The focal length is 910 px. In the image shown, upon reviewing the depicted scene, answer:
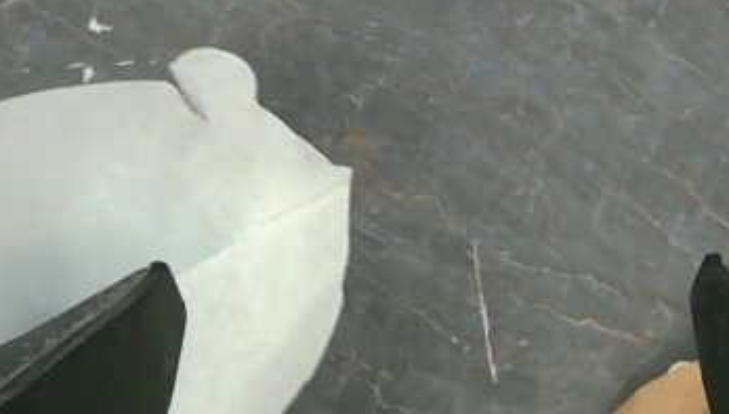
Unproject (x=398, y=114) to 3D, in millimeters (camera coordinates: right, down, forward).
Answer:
(18, -47, 461)

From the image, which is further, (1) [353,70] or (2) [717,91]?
(2) [717,91]

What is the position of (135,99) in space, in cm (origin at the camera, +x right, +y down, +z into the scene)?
(-4.8, -2.3, 19.5)

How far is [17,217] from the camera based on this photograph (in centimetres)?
18.2

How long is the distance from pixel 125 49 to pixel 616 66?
258 millimetres

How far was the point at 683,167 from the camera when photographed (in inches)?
19.03

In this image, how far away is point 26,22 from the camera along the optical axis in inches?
17.32

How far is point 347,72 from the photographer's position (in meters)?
0.46

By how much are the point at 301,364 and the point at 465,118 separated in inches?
11.39

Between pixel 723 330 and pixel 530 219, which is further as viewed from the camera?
pixel 530 219

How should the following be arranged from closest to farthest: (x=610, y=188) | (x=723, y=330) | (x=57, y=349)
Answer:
(x=57, y=349) → (x=723, y=330) → (x=610, y=188)

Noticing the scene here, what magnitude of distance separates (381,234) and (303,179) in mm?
239

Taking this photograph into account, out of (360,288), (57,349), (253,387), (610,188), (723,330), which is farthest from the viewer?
(610,188)

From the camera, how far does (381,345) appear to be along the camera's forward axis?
1.413 feet

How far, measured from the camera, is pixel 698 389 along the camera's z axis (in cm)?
42.1

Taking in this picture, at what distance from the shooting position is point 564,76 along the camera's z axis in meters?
0.48

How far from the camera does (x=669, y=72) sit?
49.6 cm

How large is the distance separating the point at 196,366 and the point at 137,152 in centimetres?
4.6

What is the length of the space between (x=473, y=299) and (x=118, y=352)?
33.1 cm

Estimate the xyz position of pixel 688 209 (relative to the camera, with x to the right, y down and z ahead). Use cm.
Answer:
(17.5, 0.1, 47.7)

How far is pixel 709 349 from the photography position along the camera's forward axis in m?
0.14

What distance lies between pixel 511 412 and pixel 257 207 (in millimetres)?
270

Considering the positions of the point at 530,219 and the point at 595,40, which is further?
the point at 595,40
